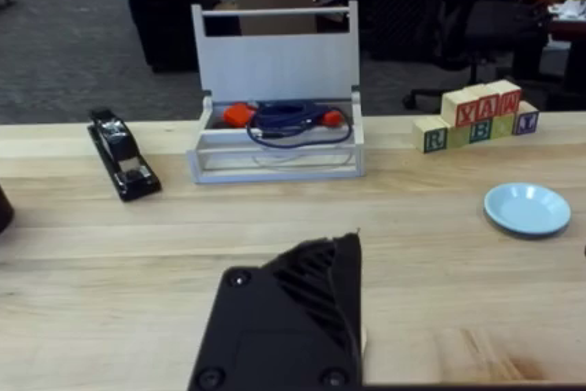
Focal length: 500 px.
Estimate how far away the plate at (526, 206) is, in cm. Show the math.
True size ≈ 7.7 cm
Edge pixels: (485, 203), (570, 214)
Apparent size = √((570 − 485)² + (214 − 203)²) = 86 px
Depth = focal length × true size / apparent size = 500 × 7.7 / 86 = 44.8 cm
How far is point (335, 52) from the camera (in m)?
0.576
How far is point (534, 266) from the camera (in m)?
0.424
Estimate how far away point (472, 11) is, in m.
2.222
